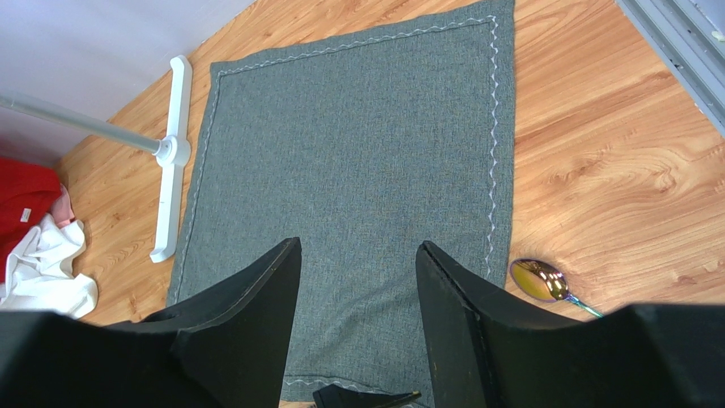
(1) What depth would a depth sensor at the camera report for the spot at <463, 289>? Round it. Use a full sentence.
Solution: By my estimate, the spot at <463, 289> is 4 inches from the camera.
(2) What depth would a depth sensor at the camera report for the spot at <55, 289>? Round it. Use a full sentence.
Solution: By my estimate, the spot at <55, 289> is 27 inches from the camera.
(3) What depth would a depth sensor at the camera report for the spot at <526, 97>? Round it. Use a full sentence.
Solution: By my estimate, the spot at <526, 97> is 15 inches from the camera.
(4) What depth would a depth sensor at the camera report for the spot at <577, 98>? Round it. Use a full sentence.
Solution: By my estimate, the spot at <577, 98> is 14 inches from the camera.
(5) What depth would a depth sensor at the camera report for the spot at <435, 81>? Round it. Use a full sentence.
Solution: By my estimate, the spot at <435, 81> is 17 inches from the camera.
